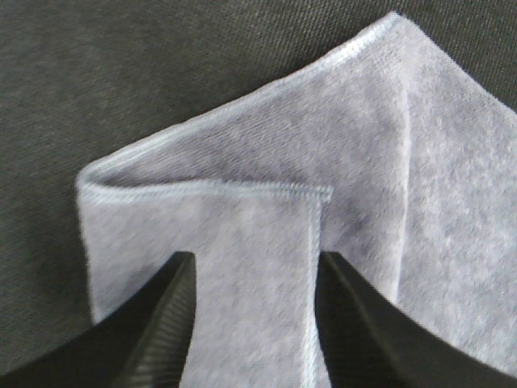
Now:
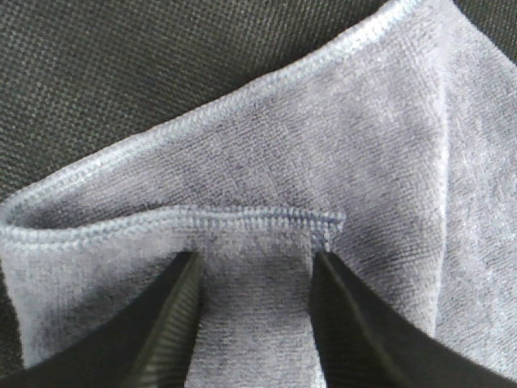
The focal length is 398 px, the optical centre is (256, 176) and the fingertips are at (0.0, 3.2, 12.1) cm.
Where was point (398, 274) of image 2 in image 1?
[370, 233]
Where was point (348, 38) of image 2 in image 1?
[335, 55]
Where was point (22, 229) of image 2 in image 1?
[95, 186]
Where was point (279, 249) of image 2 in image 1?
[283, 214]
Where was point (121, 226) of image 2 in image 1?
[164, 192]
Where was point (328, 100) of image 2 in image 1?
[320, 101]
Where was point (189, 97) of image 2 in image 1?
[217, 96]
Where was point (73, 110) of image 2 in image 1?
[132, 104]
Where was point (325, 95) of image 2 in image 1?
[318, 97]
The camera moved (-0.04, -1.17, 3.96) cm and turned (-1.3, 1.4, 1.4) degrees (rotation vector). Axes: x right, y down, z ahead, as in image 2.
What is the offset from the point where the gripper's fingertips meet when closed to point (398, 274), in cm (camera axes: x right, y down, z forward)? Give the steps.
Same point in image 1: (370, 233)
Lens distortion: small
Without the rotation = (370, 233) rotated by (1.3, -1.4, -1.4) degrees = (360, 221)
Shift in y = 221 - 274 = -53 px
Pixels from centre = 221 - 176 = 45 px
Depth = (focal length * move down - pixels from centre * move ahead) / shift = (398 * (-1.17) - 45 * 3.96) / (-53) = (-465.66 - 178.2) / (-53) = -643.86 / (-53) = 12.1 cm
Right of the camera = (x - centre x) * depth / focal length = (398 - 256) * 12.1 / 398 = 4.3 cm
Down from the camera = (y - centre y) * depth / focal length = (274 - 176) * 12.1 / 398 = 3.0 cm
Offset = (right, down, depth) - fingertips = (4.3, 3.0, 12.1) - (0.0, 3.2, 12.1) = (4.3, -0.2, 0.0) cm
Between the fingers? maybe
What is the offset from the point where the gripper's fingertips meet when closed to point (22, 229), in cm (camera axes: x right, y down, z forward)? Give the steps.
Same point in image 1: (95, 186)
Lens distortion: small
Without the rotation = (95, 186) rotated by (1.3, -1.4, -1.4) degrees = (84, 181)
Shift in x = 84 - 22 = 62 px
Pixels from centre = 84 - 256 = -172 px
Depth = (focal length * move right - pixels from centre * move ahead) / shift = (398 * (-0.04) - (-172) * 3.96) / 62 = (-15.92 - (-681.12)) / 62 = 665.2 / 62 = 10.7 cm
Right of the camera = (x - centre x) * depth / focal length = (22 - 256) * 10.7 / 398 = -6.3 cm
Down from the camera = (y - centre y) * depth / focal length = (229 - 176) * 10.7 / 398 = 1.4 cm
Offset = (right, down, depth) - fingertips = (-6.3, 1.4, 10.7) - (0.0, 3.2, 12.1) = (-6.3, -1.8, -1.4) cm
Between the fingers? no
